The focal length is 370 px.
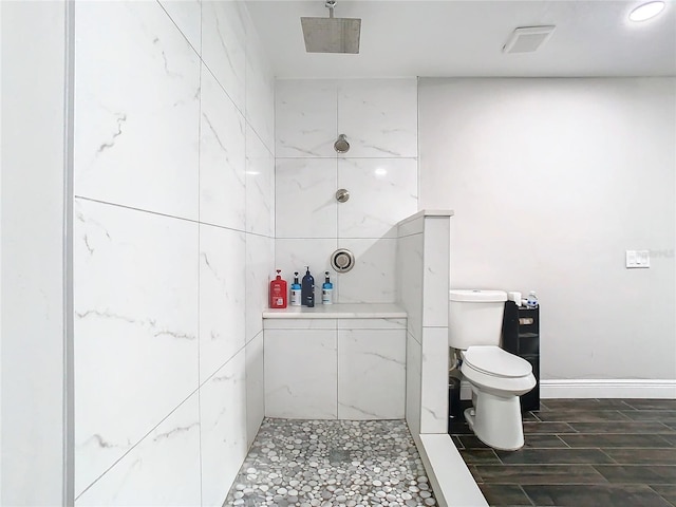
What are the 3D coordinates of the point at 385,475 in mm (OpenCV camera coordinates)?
(219, 1035, 1736)

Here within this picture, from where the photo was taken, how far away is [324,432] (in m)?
2.14

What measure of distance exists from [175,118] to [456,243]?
2151mm

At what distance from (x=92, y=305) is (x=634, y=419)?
301cm

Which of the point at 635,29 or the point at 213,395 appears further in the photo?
the point at 635,29

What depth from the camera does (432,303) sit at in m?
1.92

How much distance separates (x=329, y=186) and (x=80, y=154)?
2.13m

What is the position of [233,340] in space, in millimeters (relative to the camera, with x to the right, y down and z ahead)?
(-459, 385, 1646)

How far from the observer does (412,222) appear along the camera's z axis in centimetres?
221

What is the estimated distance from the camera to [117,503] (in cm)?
79

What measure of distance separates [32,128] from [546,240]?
2927 mm

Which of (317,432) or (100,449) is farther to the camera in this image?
(317,432)

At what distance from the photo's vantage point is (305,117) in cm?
273

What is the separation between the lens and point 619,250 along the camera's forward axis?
271 cm

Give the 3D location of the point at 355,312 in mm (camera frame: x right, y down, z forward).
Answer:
(110, 369, 2350)

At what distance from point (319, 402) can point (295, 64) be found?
223 centimetres

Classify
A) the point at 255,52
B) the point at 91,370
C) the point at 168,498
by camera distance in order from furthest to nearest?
1. the point at 255,52
2. the point at 168,498
3. the point at 91,370

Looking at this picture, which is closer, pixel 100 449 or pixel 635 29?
pixel 100 449

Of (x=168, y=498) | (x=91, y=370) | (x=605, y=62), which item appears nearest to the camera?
(x=91, y=370)

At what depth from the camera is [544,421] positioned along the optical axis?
2.32m

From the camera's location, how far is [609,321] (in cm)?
271

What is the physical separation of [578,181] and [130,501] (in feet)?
10.2

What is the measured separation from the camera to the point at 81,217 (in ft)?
2.25
